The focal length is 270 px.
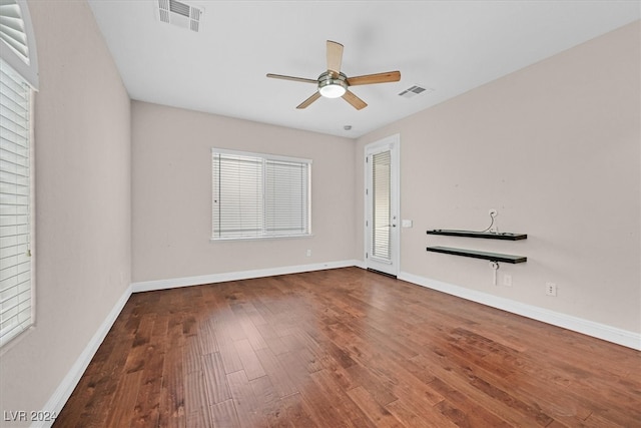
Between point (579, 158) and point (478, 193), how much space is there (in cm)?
104

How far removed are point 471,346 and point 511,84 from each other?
9.67 ft

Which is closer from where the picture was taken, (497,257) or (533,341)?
(533,341)

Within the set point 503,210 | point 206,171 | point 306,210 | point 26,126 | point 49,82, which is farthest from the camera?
point 306,210

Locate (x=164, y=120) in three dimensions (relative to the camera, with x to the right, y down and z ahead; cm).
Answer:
(-235, -141, 405)

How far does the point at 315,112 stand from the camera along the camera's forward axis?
4297 millimetres

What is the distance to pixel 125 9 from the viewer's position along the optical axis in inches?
85.4

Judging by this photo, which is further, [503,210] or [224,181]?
[224,181]

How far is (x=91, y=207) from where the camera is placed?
2.17 metres

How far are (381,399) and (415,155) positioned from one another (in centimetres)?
365

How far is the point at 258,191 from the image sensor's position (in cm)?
480

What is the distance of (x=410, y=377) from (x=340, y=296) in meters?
1.86

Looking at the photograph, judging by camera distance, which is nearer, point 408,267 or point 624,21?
point 624,21

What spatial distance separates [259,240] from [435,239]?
291 cm

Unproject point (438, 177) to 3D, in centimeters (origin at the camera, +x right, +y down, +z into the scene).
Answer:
(177, -54, 404)

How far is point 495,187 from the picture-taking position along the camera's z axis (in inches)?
132

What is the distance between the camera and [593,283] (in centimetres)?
255

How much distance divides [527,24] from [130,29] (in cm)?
350

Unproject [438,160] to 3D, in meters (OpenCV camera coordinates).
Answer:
(1.77, -0.80, 4.04)

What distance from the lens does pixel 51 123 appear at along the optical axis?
151cm

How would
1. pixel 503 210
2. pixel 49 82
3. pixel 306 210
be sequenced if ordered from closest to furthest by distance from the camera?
1. pixel 49 82
2. pixel 503 210
3. pixel 306 210

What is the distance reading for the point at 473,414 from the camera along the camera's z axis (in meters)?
1.53

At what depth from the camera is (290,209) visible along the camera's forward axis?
5.15 metres
